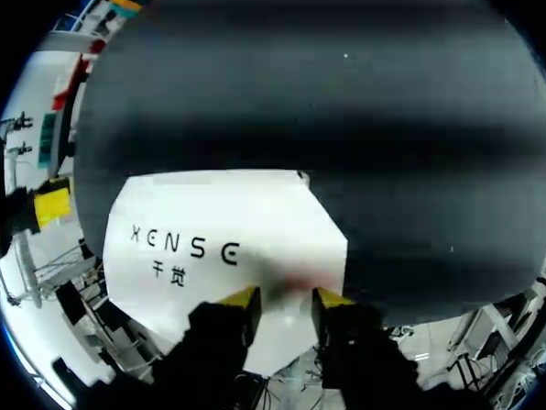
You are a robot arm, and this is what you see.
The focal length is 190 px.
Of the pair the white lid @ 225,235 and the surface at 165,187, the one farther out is the surface at 165,187.
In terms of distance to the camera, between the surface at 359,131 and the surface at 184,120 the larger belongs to the surface at 184,120.
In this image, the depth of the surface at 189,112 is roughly 18.7 cm.
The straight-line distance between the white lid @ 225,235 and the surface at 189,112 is 14.8 cm.
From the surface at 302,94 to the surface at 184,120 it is 13.4 cm.
